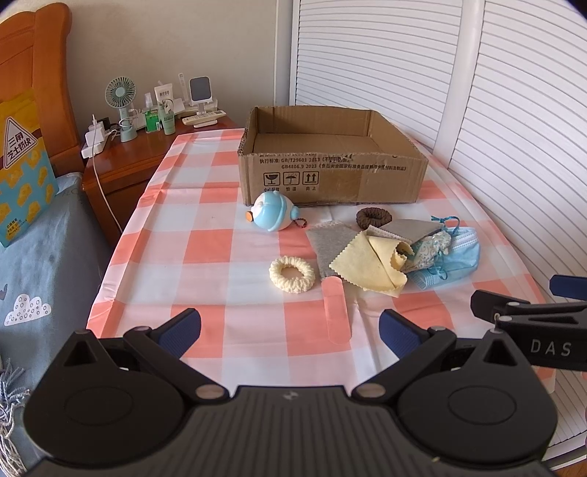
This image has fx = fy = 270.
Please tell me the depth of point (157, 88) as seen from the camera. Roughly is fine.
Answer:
60 cm.
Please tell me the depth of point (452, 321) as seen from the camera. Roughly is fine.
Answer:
24 cm.
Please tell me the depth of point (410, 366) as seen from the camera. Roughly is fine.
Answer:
7 cm.
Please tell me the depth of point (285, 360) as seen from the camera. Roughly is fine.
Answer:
22 cm.
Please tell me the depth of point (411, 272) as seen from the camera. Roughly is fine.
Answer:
29 cm.
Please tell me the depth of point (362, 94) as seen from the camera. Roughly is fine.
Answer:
72 cm.
